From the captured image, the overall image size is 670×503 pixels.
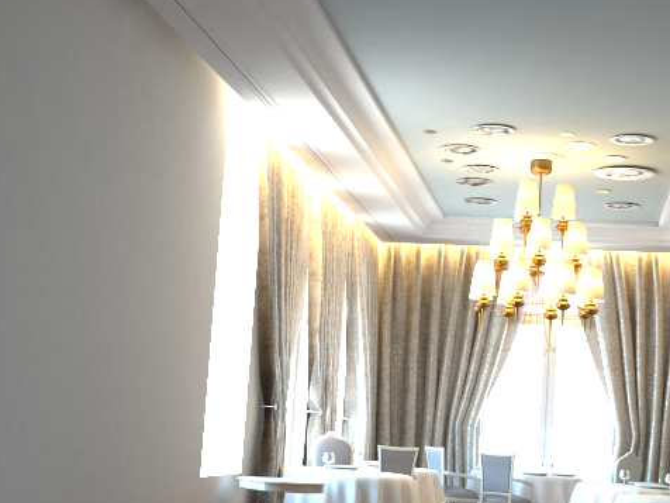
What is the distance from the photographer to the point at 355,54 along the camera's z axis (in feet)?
33.7

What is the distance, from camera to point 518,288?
1273 cm

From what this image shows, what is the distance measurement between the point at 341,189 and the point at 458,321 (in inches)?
177

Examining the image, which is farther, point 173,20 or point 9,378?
point 173,20

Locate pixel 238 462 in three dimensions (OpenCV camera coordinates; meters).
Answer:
(-0.95, 2.07, 12.20)

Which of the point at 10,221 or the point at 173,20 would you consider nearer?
the point at 10,221

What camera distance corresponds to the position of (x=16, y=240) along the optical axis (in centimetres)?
712

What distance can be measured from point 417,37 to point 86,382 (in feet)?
12.2

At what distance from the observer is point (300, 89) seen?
10471mm

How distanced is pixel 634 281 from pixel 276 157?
7.51 metres

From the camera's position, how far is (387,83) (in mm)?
11087

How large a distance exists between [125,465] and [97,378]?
0.92m

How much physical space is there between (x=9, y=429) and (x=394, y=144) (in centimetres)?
692

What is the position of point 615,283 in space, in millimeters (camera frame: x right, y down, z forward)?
(4018, 465, 18052)

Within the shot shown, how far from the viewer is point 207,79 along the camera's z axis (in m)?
10.6

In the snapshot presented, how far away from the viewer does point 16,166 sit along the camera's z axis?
708cm

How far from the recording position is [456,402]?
59.5 ft

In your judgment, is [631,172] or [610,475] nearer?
[631,172]

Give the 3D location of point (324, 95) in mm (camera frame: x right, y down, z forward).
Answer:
(-93, -1351, 10814)

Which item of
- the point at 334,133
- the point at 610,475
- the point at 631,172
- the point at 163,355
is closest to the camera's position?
the point at 163,355

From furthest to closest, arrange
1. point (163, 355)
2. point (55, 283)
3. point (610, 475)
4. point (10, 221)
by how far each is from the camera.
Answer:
point (610, 475) → point (163, 355) → point (55, 283) → point (10, 221)

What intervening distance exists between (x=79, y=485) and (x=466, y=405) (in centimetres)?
1055

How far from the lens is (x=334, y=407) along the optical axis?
15.3 m
